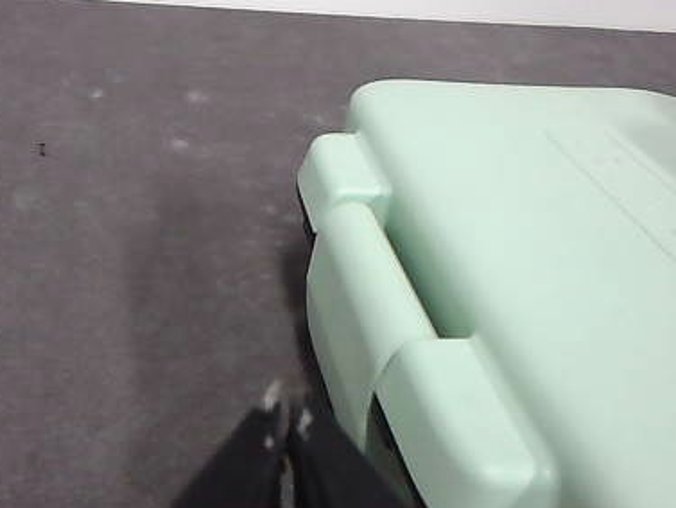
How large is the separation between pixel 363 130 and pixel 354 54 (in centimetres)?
32.9

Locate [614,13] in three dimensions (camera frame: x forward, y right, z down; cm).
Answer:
(79.2, 26.3, -23.0)

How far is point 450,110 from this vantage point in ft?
1.09

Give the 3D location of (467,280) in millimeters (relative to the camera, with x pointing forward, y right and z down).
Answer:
(236, 37, 8)

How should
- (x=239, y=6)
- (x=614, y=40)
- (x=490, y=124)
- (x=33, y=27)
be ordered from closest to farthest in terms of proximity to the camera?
(x=490, y=124)
(x=33, y=27)
(x=239, y=6)
(x=614, y=40)

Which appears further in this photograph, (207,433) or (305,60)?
(305,60)

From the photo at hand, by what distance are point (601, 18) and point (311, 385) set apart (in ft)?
2.00

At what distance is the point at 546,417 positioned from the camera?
0.19m

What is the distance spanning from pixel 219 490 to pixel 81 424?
205 mm

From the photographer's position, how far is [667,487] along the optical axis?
0.576ft

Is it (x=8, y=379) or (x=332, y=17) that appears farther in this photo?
(x=332, y=17)

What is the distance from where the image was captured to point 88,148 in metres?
0.44

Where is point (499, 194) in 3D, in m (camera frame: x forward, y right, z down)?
(0.276, 0.054, -0.020)

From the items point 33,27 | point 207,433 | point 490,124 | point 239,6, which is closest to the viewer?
point 207,433

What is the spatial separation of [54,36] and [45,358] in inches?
13.75

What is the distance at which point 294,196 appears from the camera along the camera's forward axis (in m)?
0.43

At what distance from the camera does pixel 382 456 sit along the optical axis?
0.22 metres

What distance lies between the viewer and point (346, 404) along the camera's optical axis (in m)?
0.25

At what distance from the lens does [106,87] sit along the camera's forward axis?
1.695 feet

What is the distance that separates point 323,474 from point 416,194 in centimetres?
19.0

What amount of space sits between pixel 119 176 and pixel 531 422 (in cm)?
29.0

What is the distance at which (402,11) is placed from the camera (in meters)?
0.74

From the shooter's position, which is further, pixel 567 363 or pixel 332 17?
pixel 332 17
